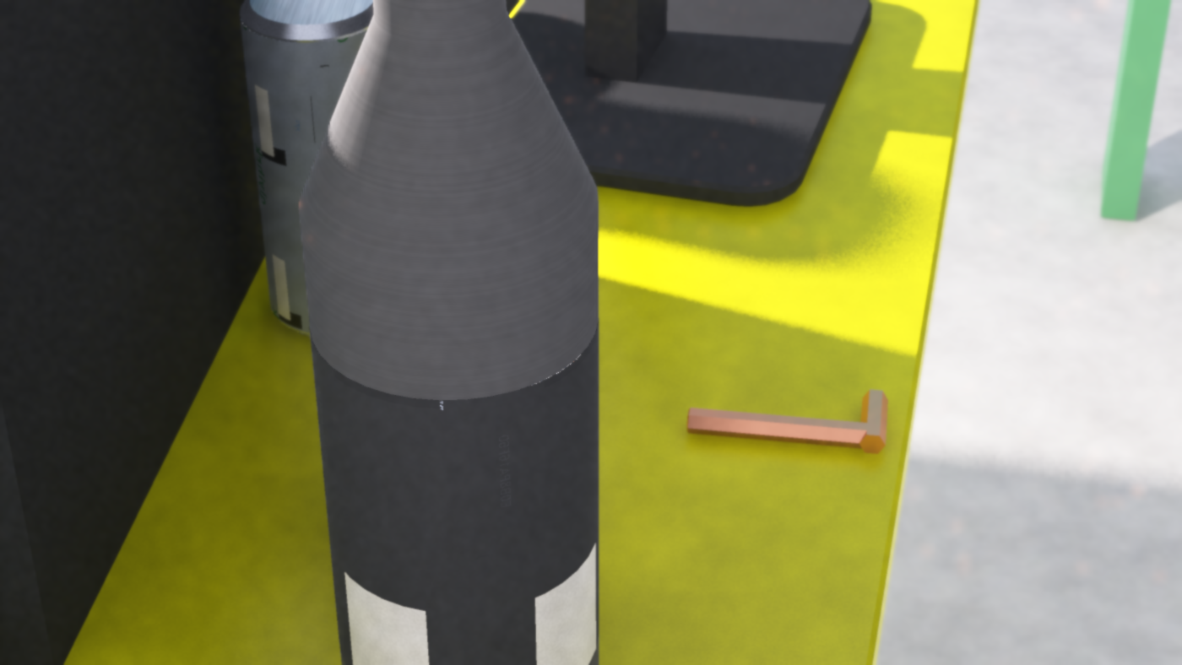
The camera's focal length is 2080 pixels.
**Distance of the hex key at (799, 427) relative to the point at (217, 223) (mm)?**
233

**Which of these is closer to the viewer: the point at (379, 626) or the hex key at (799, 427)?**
point at (379, 626)

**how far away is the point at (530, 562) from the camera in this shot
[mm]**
553

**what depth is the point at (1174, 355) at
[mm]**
2221

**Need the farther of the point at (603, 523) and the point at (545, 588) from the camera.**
point at (603, 523)

